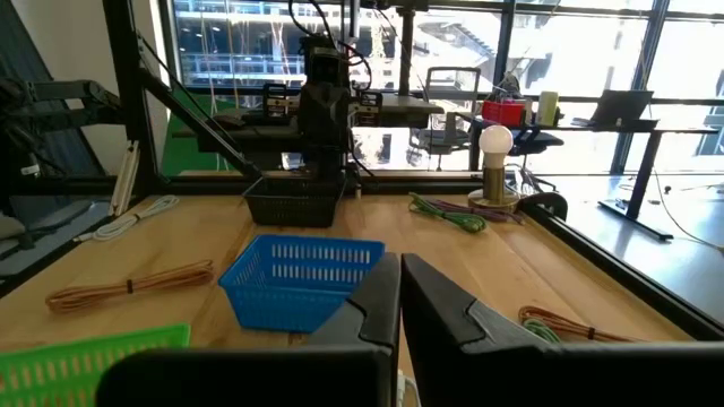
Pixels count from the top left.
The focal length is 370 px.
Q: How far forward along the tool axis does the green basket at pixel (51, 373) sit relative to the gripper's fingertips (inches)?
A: 3.9 in along the approach axis.
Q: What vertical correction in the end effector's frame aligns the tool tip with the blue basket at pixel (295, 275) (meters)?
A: You'd move 0.180 m down.
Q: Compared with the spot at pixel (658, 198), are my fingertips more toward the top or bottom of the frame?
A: The fingertips are nearer the bottom of the frame than the spot at pixel (658, 198).
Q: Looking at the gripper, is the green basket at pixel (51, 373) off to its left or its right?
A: I'd say left.
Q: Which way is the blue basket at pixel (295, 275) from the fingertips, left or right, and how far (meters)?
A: Should be 0.100 m left.
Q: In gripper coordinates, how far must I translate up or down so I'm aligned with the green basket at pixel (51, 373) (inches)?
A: Move 5.7 in down.
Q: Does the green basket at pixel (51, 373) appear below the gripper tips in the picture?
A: Yes.
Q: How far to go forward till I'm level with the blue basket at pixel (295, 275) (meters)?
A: Looks like 0.289 m.
